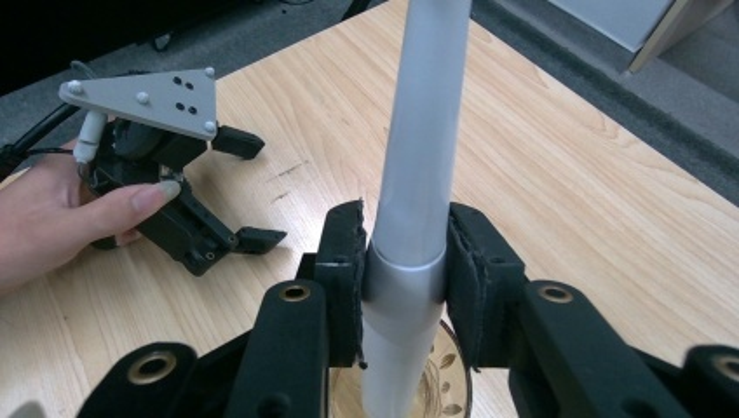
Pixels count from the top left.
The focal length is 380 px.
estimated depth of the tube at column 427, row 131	3 inches.
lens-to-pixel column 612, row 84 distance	48 inches.
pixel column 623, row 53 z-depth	48 inches.
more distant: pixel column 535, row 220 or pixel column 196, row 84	Pixel column 535, row 220.
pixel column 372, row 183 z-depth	13 inches.
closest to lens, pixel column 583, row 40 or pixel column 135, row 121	Pixel column 135, row 121.
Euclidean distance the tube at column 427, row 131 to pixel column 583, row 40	60 inches.
